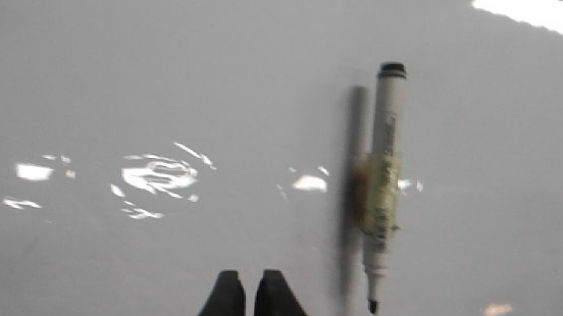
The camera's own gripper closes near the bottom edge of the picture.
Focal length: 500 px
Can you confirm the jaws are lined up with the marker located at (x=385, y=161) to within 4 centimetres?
No
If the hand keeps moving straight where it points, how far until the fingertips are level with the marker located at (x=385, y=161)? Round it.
15 centimetres
